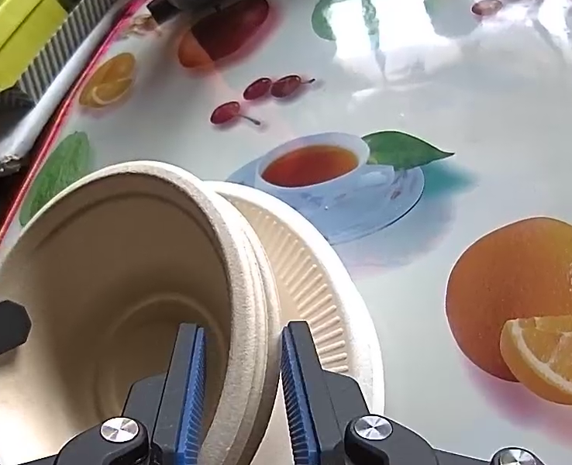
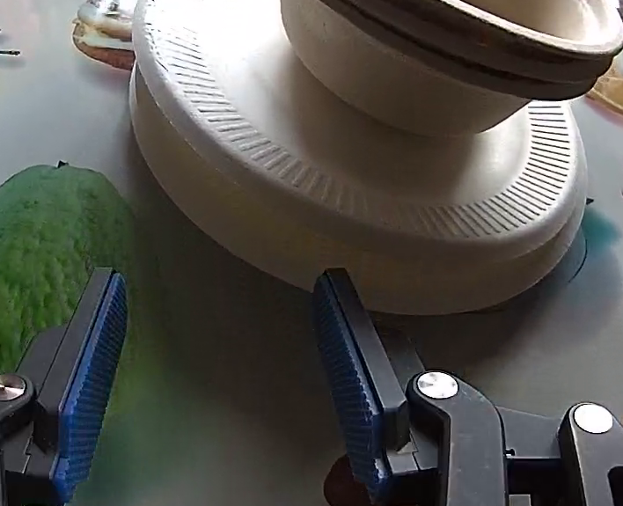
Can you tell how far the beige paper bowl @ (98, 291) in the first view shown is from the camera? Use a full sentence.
The beige paper bowl @ (98, 291) in the first view shown appears at a camera distance of 18.1 centimeters.
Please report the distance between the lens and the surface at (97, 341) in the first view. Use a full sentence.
The z-distance from the camera to the surface at (97, 341) in the first view is 18.1 centimeters.
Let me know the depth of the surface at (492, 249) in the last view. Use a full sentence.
The range from the camera to the surface at (492, 249) in the last view is 14.6 centimeters.
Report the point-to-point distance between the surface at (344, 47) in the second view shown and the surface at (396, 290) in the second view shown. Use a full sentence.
In the real scene, the surface at (344, 47) in the second view shown and the surface at (396, 290) in the second view shown are separated by 6.8 centimeters, point to point.
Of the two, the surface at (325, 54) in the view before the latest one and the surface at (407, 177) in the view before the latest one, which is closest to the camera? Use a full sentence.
Of the surface at (325, 54) in the view before the latest one and the surface at (407, 177) in the view before the latest one, the lower depth value goes to the surface at (407, 177) in the view before the latest one.
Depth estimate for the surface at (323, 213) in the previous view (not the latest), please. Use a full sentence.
Seen from the camera, the surface at (323, 213) in the previous view (not the latest) lies at a depth of 21.6 centimeters.
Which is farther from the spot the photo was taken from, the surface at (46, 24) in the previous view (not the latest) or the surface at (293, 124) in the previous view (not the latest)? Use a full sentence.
Given the surface at (46, 24) in the previous view (not the latest) and the surface at (293, 124) in the previous view (not the latest), the farther one from the lens is the surface at (46, 24) in the previous view (not the latest).
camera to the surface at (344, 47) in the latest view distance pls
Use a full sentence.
The surface at (344, 47) in the latest view appears at a camera distance of 14.5 centimeters.
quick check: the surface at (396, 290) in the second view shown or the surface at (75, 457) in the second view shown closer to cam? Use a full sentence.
Out of the surface at (396, 290) in the second view shown and the surface at (75, 457) in the second view shown, closest to the camera is the surface at (75, 457) in the second view shown.
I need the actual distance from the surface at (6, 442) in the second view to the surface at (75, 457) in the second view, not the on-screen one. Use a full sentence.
The 3D distance between the surface at (6, 442) in the second view and the surface at (75, 457) in the second view comes to 1.1 centimeters.
